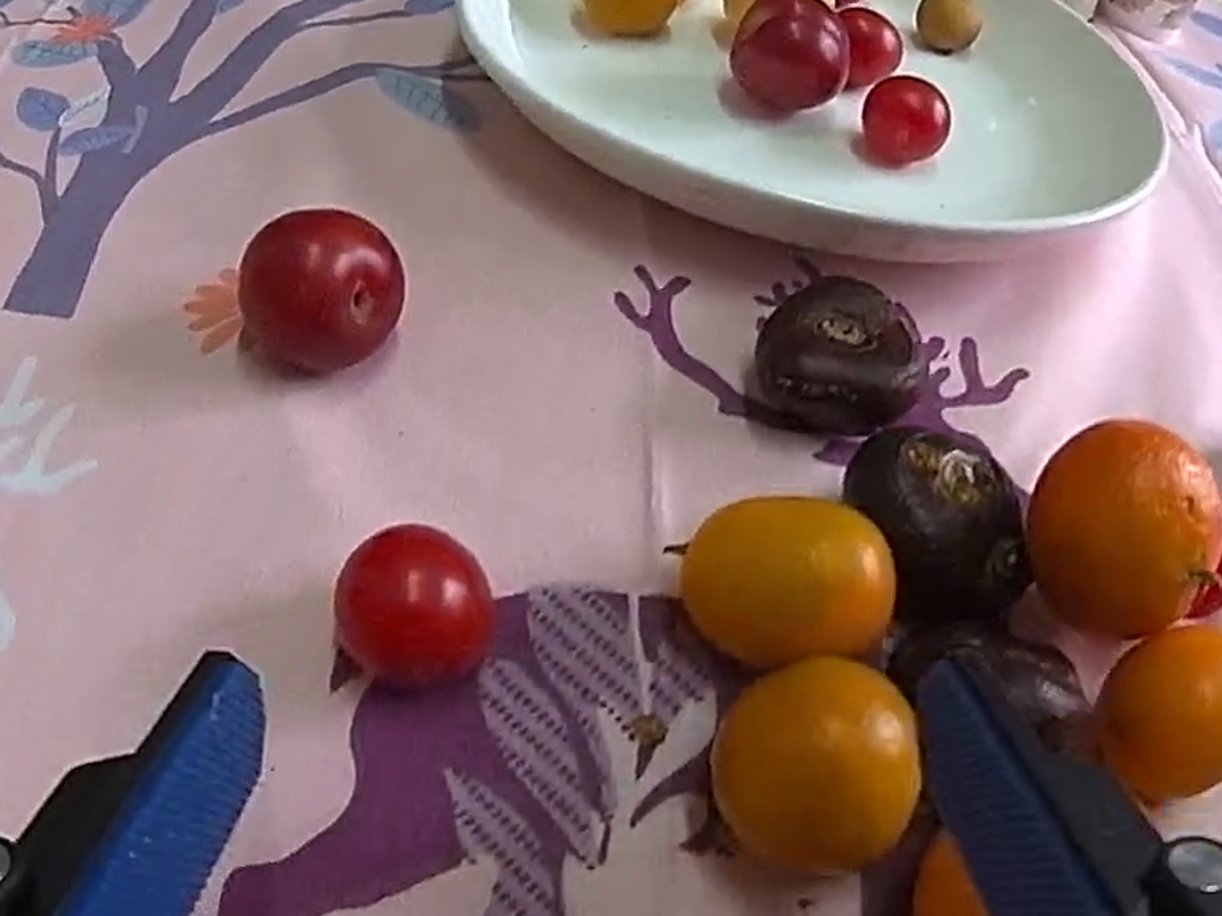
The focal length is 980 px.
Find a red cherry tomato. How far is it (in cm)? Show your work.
Pixel: (411, 596)
Edges: (412, 524), (412, 687)
Apparent size = 687 - 524 = 163 px
True size ~ 2.9 cm
Depth = focal length * true size / apparent size = 980 * 2.9 / 163 = 17.4 cm
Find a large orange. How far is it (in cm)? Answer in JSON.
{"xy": [1128, 502], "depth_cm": 16.5}
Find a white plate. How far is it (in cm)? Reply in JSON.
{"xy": [1058, 136], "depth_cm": 32.5}
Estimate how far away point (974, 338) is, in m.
0.26
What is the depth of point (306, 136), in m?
0.29
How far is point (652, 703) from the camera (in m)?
0.18
